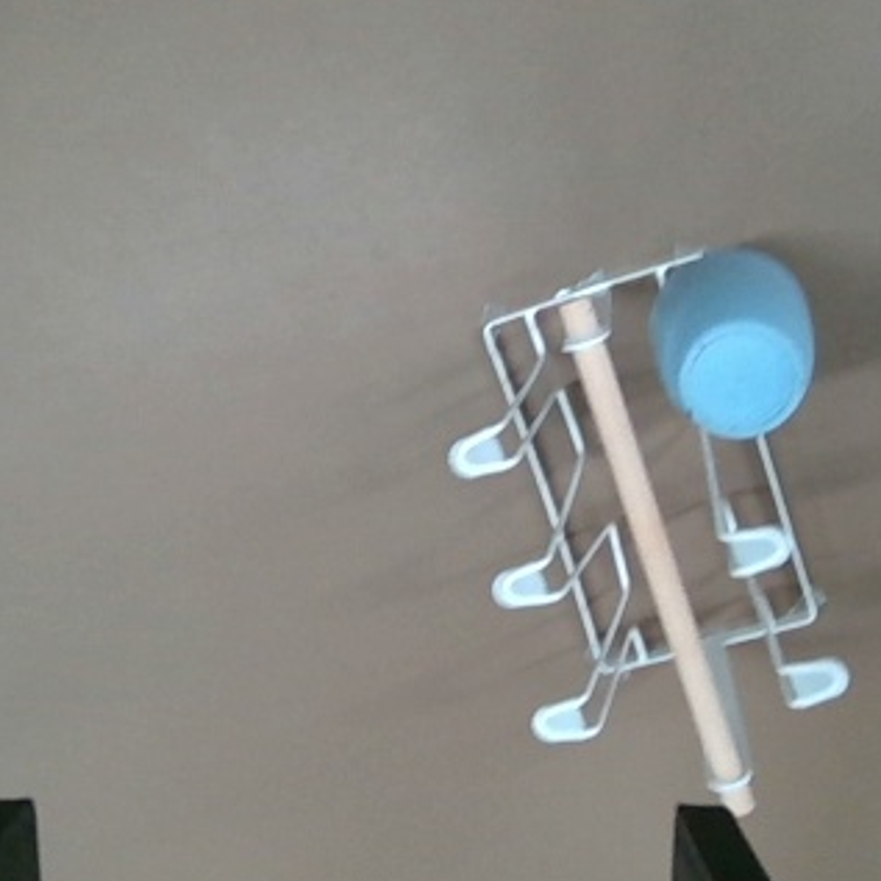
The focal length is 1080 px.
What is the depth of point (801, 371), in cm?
44.7
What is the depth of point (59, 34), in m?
0.632
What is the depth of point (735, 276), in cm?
50.7
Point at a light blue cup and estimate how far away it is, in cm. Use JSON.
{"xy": [732, 332], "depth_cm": 45.1}
